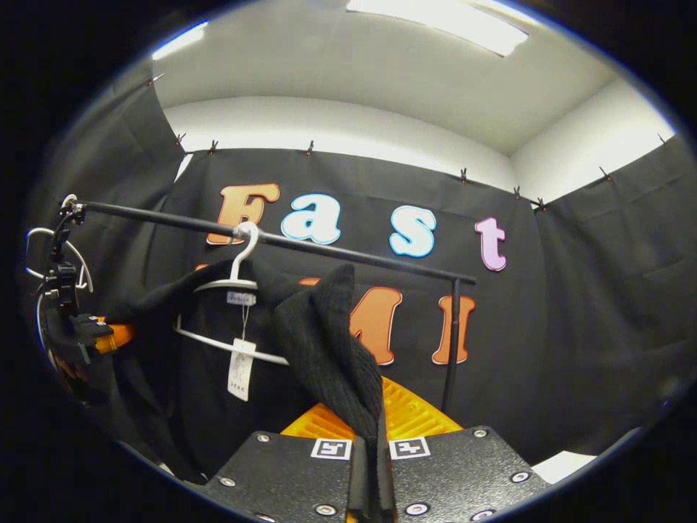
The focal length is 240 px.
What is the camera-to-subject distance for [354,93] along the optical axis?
5.621ft

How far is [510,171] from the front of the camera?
5.863 feet

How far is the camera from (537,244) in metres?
0.951

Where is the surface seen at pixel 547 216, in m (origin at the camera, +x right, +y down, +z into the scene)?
(1.200, -0.328, 1.000)

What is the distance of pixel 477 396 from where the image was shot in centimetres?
69.8

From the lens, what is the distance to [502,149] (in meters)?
1.951

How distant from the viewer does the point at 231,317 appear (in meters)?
0.287

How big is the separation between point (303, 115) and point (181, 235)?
151.8cm

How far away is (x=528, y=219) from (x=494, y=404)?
1115mm

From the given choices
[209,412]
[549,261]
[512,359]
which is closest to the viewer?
[209,412]

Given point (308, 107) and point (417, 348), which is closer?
point (417, 348)

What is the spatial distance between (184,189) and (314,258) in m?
0.766

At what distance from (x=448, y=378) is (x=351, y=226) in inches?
27.44

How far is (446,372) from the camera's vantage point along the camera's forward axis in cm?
73.0

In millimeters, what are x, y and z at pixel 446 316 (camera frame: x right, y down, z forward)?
(368, 236, 801)

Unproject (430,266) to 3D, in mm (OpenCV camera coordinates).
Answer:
(320, 23, 863)

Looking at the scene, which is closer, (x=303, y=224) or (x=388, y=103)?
(x=303, y=224)

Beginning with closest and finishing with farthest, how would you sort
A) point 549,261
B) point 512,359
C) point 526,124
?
point 512,359, point 549,261, point 526,124

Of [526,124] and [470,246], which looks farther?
[526,124]

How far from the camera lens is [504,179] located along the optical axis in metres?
1.725

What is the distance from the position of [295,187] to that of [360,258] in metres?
0.721

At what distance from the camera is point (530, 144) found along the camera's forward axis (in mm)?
1649

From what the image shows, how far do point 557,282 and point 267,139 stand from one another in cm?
211.4
